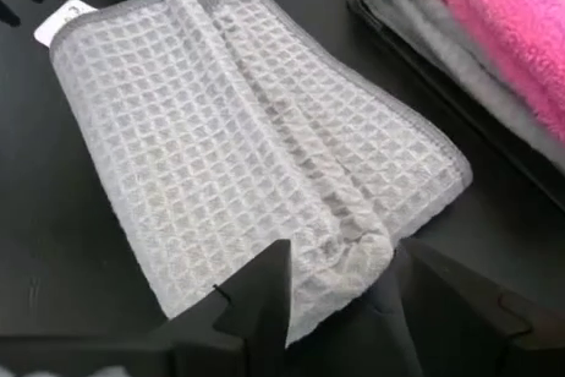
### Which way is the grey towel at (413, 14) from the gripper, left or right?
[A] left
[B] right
B

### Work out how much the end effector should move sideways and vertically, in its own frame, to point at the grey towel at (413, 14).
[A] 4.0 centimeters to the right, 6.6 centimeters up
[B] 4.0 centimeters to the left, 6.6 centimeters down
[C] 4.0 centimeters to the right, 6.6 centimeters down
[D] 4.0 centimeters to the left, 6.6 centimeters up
A

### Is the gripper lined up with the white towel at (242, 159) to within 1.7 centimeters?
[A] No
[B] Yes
A

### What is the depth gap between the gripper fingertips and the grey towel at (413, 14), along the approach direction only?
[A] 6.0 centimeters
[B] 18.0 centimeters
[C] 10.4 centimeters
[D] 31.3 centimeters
C

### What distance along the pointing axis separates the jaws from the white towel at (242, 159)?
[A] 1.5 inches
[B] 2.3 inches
B

